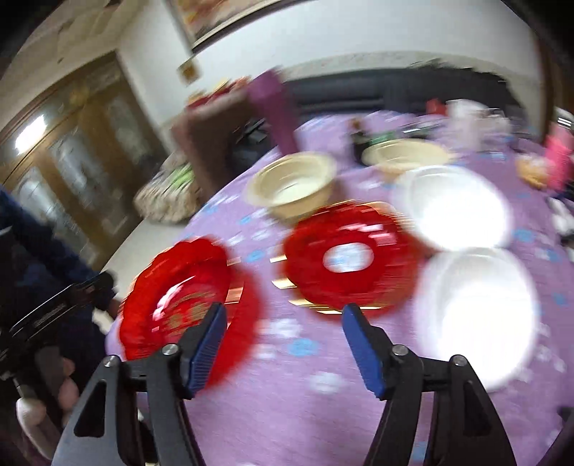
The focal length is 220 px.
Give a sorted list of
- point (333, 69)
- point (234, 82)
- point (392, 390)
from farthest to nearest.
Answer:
point (234, 82)
point (333, 69)
point (392, 390)

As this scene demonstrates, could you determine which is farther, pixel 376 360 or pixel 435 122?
pixel 435 122

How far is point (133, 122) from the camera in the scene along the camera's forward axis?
2.234m

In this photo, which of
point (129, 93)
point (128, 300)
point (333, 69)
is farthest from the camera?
point (129, 93)

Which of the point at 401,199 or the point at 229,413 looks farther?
the point at 401,199

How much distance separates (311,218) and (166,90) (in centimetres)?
306.8

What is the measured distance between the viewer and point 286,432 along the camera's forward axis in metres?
0.146

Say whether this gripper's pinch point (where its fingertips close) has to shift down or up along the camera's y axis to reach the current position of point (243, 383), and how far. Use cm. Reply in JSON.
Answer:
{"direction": "down", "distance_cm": 10.1}

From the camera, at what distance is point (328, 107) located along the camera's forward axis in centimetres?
129.4

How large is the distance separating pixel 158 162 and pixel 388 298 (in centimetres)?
354.4

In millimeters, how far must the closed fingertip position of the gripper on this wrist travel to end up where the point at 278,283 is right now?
139

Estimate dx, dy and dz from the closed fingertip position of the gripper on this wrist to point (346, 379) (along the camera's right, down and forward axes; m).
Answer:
(0.056, 0.083, 0.039)

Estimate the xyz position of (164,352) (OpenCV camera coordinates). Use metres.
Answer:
(-0.049, 0.043, 0.073)

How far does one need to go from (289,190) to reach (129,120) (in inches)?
129.94

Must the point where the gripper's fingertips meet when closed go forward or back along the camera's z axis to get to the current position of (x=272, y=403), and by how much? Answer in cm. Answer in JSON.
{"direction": "forward", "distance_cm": 4.0}

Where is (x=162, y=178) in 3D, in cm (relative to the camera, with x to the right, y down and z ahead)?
(-137.1, -77.8, 213.4)

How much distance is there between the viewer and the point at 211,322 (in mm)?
97

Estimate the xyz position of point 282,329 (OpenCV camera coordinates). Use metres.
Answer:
(-0.001, 0.088, 0.224)

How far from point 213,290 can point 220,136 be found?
1.336 metres

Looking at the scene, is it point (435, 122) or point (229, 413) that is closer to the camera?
point (229, 413)

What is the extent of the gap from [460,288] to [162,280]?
390mm

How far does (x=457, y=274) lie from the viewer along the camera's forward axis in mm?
164

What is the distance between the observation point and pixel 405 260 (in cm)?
22.0

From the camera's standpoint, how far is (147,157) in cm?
260.8

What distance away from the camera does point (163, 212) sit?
200.5cm

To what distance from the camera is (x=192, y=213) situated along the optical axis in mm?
1716

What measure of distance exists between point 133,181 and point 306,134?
2.998 m
